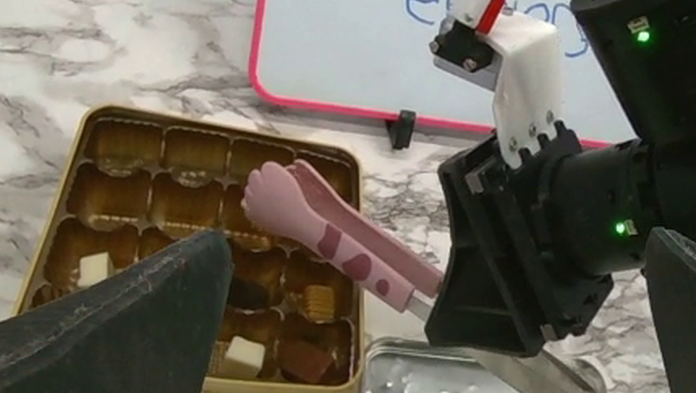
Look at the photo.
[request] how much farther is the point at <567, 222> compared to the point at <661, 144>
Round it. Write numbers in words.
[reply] Four centimetres
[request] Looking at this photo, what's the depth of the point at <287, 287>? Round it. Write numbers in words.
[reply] Forty-seven centimetres
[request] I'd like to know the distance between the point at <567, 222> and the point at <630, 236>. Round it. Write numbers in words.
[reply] Three centimetres
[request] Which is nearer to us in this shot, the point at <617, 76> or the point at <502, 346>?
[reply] The point at <617, 76>
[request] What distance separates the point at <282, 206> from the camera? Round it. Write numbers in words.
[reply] Forty-one centimetres
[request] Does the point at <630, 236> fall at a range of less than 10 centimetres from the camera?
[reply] No
